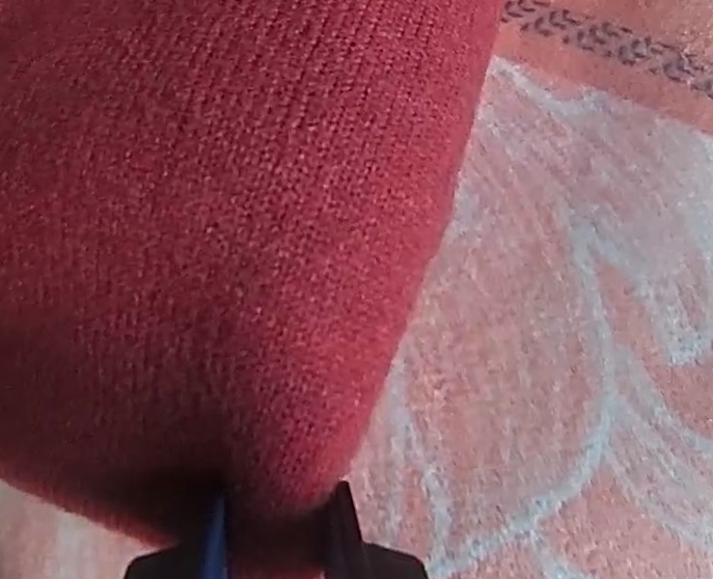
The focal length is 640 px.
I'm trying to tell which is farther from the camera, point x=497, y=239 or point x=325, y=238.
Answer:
point x=497, y=239
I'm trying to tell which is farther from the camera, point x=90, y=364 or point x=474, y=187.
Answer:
point x=474, y=187
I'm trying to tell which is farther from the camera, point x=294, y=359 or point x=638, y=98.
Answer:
point x=638, y=98
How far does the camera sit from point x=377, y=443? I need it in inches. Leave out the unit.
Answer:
5.0
